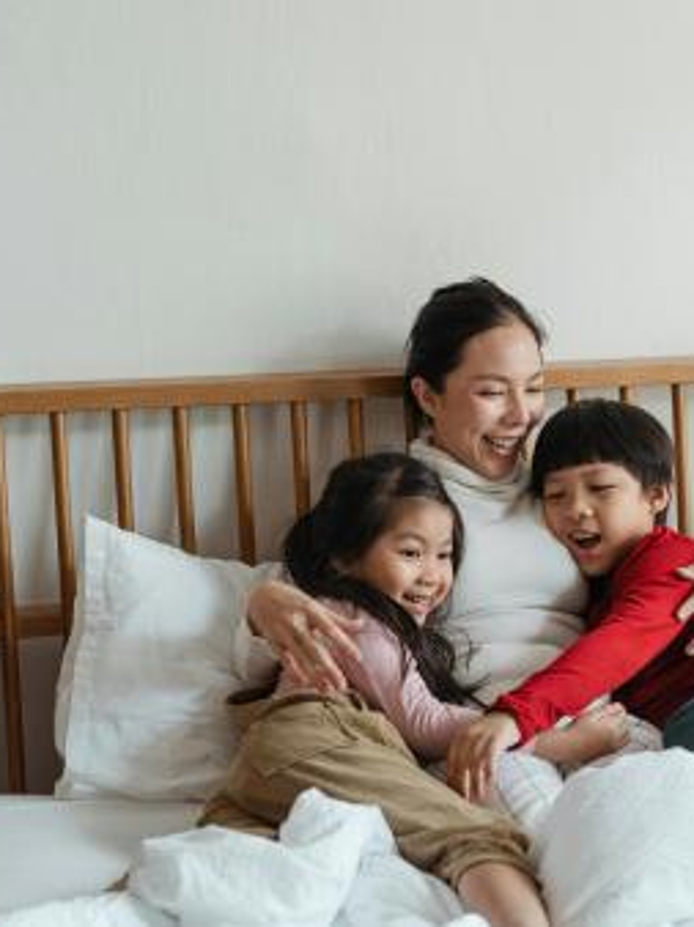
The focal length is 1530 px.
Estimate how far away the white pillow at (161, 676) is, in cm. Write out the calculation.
Opposite edges: (170, 544), (131, 798)
Physical size ≈ 27.9 cm
Size in pixels = √((170 - 131)² + (798 - 544)²) = 257 px
Depth = focal length × physical size / size in pixels = 1530 × 27.9 / 257 = 166.1 cm
